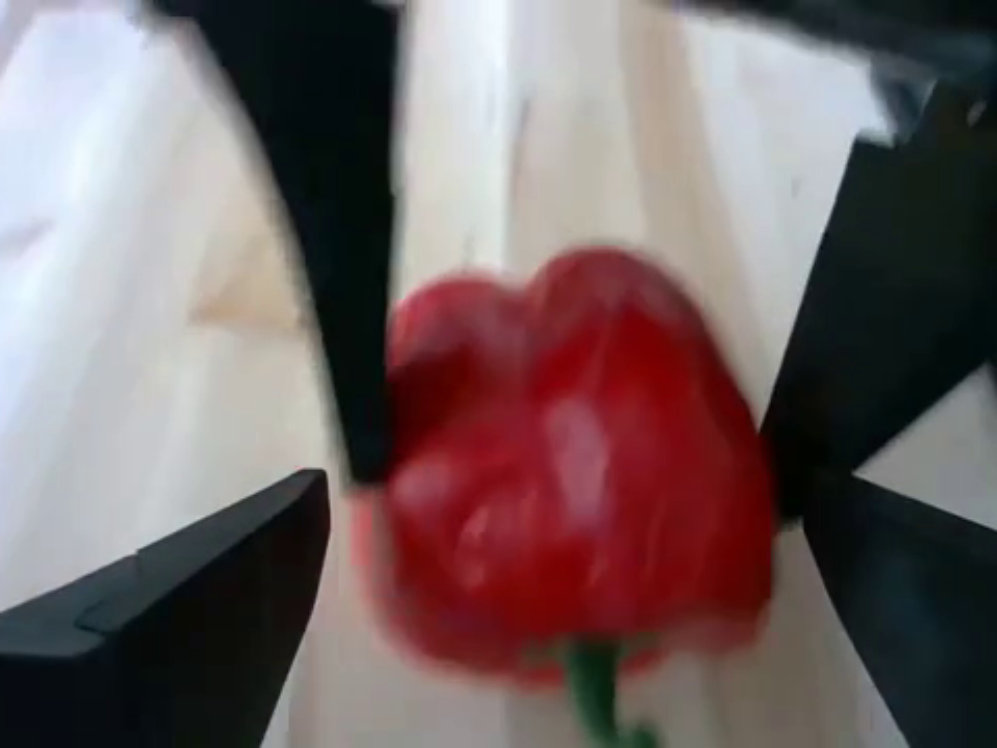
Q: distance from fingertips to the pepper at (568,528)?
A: approximately 1.1 centimetres
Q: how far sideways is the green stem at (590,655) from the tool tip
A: right: 0.3 centimetres
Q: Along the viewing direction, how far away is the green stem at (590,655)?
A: approximately 10.8 centimetres
